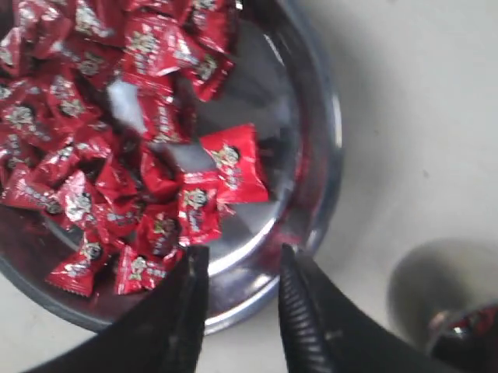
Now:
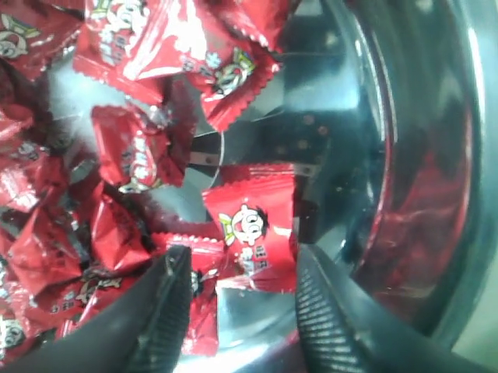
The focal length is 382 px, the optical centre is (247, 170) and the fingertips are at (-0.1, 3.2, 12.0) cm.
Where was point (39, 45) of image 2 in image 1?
[104, 68]
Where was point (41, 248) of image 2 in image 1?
[115, 176]
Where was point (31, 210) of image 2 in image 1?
[107, 157]
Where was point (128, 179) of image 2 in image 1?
[158, 133]
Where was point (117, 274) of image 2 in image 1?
[157, 199]
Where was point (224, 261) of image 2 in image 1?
[218, 185]
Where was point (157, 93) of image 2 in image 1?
[170, 88]
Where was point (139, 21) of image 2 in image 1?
[155, 47]
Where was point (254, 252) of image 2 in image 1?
[234, 171]
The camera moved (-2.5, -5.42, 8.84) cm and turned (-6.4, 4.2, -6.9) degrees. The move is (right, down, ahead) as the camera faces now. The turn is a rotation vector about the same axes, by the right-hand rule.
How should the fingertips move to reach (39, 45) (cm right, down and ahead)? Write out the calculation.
Match in image 1: (104, 68)
Lens distortion: small
Corrected for the turn = (104, 68) rotated by (6.4, -4.2, 6.9) degrees = (82, -3)
Shift in y = -3 - 45 = -48 px
Pixels from centre = -3 - 170 = -173 px
Depth = (focal length × move down - pixels from centre × move ahead) / shift = (382 × (-5.42) - (-173) × 8.84) / (-48) = (-2070.44 - (-1529.32)) / (-48) = -541.12 / (-48) = 11.3 cm
Right of the camera = (x - centre x) × depth / focal length = (39 - 247) × 11.3 / 382 = -6.2 cm
Down from the camera = (y - centre y) × depth / focal length = (45 - 170) × 11.3 / 382 = -3.7 cm
From the fingertips = (right, down, depth) - fingertips = (-6.2, -3.7, 11.3) - (-0.1, 3.2, 12.0) = (-6.1, -6.9, -0.7) cm
Is that point where the fingertips would close? no
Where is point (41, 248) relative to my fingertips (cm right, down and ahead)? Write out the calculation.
Match in image 1: (115, 176)
Lens distortion: small
Corrected for the turn = (115, 176) rotated by (6.4, -4.2, 6.9) degrees = (85, 115)
Shift in y = 115 - 248 = -133 px
Pixels from centre = 115 - 170 = -55 px
Depth = (focal length × move down - pixels from centre × move ahead) / shift = (382 × (-5.42) - (-55) × 8.84) / (-133) = (-2070.44 - (-486.2)) / (-133) = -1584.24 / (-133) = 11.9 cm
Right of the camera = (x - centre x) × depth / focal length = (41 - 247) × 11.9 / 382 = -6.4 cm
Down from the camera = (y - centre y) × depth / focal length = (248 - 170) × 11.9 / 382 = 2.4 cm
From the fingertips = (right, down, depth) - fingertips = (-6.4, 2.4, 11.9) - (-0.1, 3.2, 12.0) = (-6.3, -0.8, -0.1) cm
Is that point where the fingertips would close? no
